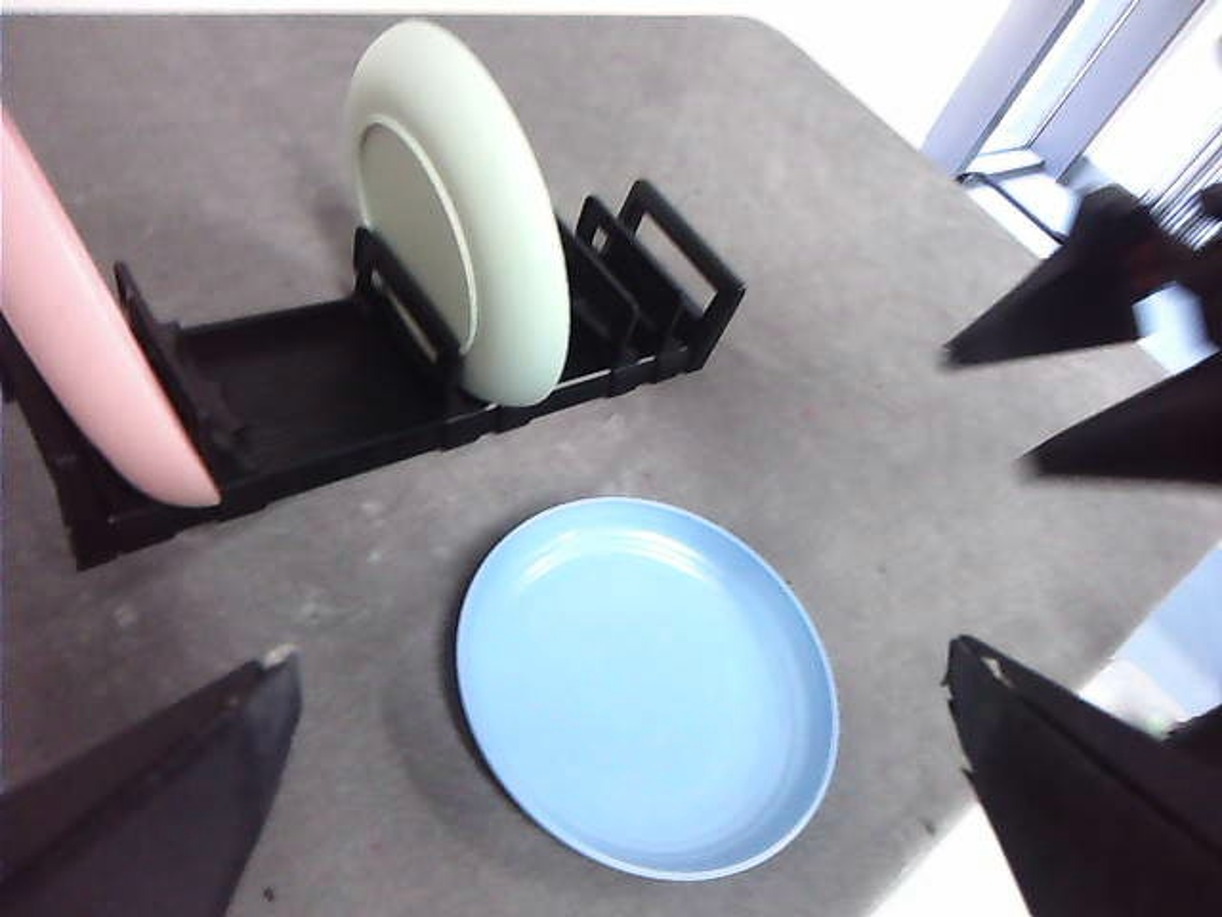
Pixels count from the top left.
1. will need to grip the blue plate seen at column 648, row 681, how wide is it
Approx. 20.1 cm
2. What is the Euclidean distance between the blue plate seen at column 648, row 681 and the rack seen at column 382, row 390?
Approx. 22.7 cm
